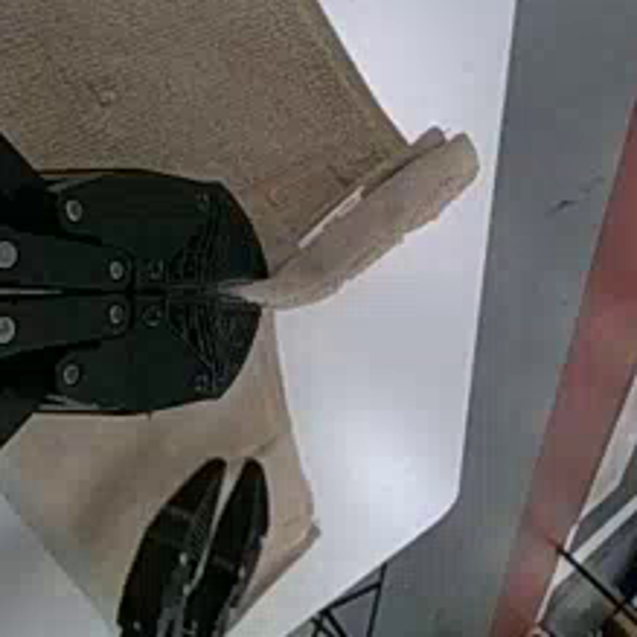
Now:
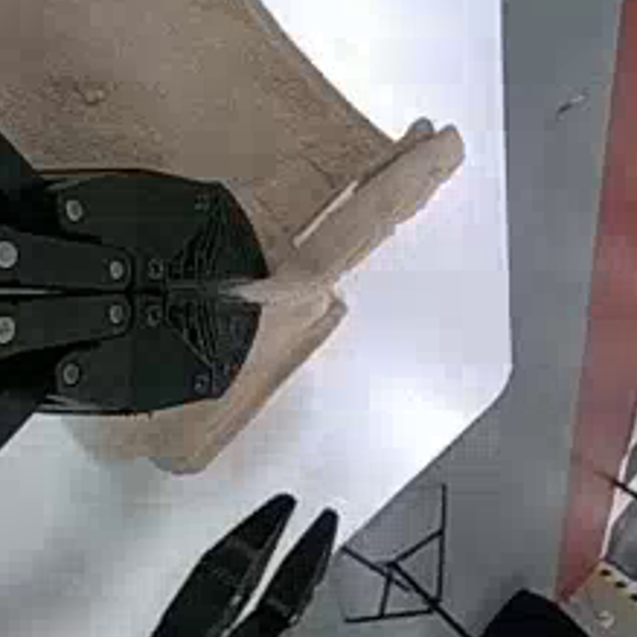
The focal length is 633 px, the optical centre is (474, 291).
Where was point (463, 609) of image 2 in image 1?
out of view
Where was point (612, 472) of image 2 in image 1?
[559, 539]
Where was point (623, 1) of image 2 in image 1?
[633, 114]
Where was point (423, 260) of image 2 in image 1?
[391, 418]
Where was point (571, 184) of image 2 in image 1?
[559, 271]
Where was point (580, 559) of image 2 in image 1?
[515, 621]
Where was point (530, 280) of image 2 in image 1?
[506, 354]
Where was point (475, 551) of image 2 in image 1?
[410, 603]
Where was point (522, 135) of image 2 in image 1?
[518, 223]
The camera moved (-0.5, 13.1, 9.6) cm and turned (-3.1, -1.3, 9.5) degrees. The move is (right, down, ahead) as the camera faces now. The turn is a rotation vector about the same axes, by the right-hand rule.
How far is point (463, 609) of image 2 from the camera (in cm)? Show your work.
Match in image 1: out of view, so can't triangulate
Depth by eye ~ 391.0 cm
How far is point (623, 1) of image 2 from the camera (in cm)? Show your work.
Match in image 1: (633, 114)
Lens distortion: small
Without the rotation = (633, 114) rotated by (3.1, 1.3, -9.5) degrees = (616, 50)
Parallax in y = 50 - 1 = 49 px
Pixels from centre = 50 - 291 = -241 px
Depth = (focal length * move down - pixels from centre * move ahead) / parallax = (633 * 13.1 - (-241) * 9.6) / 49 = (8292.3 - (-2313.6)) / 49 = 10605.9 / 49 = 216.4 cm
